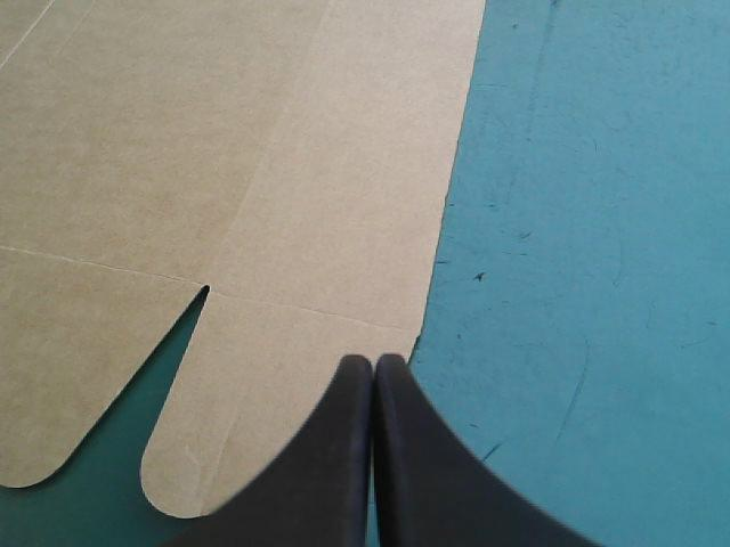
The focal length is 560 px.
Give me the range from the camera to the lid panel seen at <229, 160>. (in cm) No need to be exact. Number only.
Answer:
30
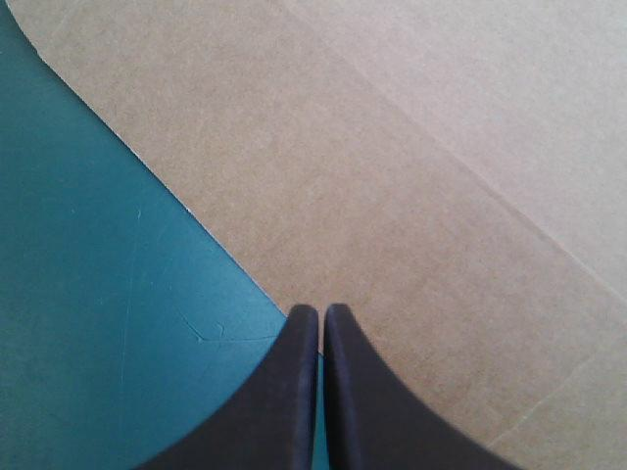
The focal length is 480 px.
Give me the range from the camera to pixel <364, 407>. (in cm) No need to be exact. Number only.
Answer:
8
